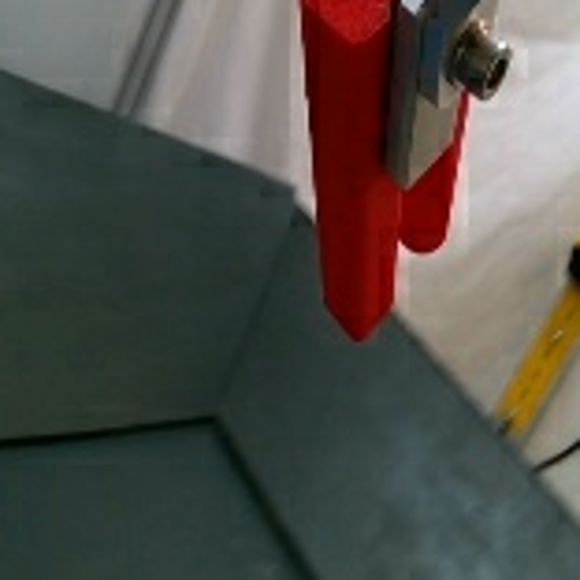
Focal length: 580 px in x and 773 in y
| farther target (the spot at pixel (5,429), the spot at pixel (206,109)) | The spot at pixel (206,109). |
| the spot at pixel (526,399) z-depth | 23.5 inches. |
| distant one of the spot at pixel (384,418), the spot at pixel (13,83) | The spot at pixel (384,418). |
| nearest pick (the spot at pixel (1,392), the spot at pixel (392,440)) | The spot at pixel (1,392). |
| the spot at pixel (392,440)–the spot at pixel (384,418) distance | 0.7 inches. |
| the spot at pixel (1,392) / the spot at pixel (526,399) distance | 18.9 inches. |
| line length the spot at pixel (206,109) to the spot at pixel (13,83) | 22.5 inches. |
